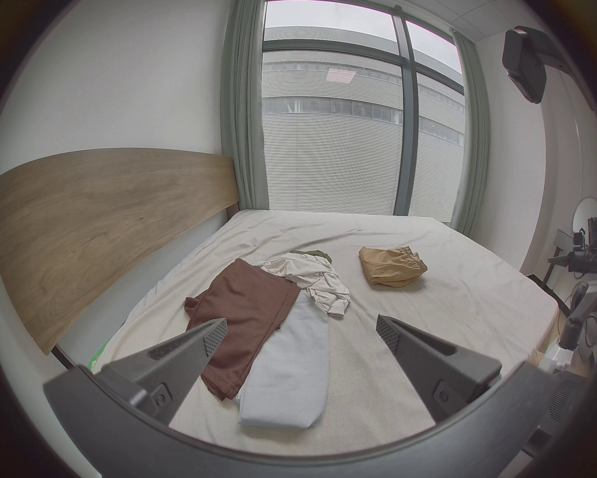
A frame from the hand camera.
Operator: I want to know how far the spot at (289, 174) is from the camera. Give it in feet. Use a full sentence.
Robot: From the viewpoint of this photo, the spot at (289, 174) is 4.6 ft away.
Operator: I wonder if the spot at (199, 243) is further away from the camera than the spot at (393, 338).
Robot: yes
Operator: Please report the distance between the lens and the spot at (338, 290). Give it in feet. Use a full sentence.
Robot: The spot at (338, 290) sits 1.5 ft from the camera.
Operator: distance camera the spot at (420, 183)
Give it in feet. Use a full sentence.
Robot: The spot at (420, 183) lies at roughly 4.3 ft from the camera.
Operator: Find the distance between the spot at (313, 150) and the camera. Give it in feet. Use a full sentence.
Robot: The spot at (313, 150) is at a depth of 4.4 ft.
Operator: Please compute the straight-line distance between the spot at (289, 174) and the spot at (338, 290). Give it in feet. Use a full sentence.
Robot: The estimated distance from the spot at (338, 290) to the spot at (289, 174) is 4.0 ft.
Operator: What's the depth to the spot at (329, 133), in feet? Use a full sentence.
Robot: From the viewpoint of this photo, the spot at (329, 133) is 4.2 ft away.
